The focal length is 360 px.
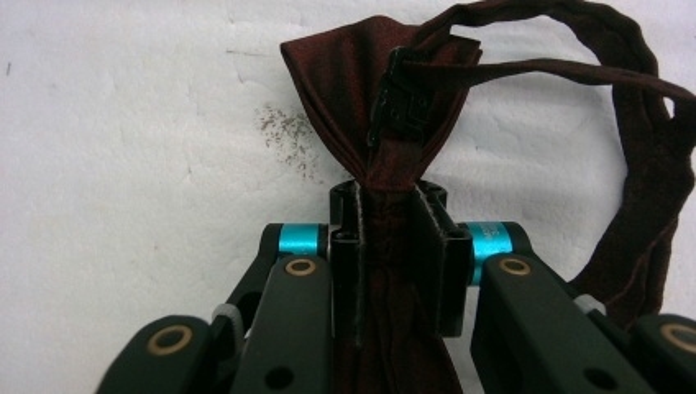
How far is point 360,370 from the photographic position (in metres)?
0.087

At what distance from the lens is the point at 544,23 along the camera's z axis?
0.338 ft

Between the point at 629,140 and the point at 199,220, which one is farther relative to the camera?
the point at 199,220

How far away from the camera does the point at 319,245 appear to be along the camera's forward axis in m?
0.082

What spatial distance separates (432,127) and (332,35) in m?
0.036

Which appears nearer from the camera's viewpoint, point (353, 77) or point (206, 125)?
point (353, 77)

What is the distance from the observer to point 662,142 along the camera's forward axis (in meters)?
0.087

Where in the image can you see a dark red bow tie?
(386, 105)

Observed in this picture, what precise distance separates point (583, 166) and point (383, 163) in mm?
67

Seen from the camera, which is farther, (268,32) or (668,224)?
(268,32)

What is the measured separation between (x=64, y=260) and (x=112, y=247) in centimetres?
1.9

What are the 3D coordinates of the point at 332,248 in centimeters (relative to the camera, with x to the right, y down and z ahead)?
(-0.3, 1.1, 7.8)

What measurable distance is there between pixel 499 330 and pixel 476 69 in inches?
2.32

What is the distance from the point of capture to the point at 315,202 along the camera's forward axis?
0.116 meters

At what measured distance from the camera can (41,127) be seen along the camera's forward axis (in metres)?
0.128

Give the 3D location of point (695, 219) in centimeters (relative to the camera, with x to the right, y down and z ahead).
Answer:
(9.0, 0.6, 9.2)

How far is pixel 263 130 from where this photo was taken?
11.9cm

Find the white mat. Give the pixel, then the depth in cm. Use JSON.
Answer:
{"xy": [123, 123], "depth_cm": 12.5}

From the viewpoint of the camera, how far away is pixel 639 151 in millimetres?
90

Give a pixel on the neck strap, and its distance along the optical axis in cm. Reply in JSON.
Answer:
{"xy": [649, 164], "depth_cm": 8.9}
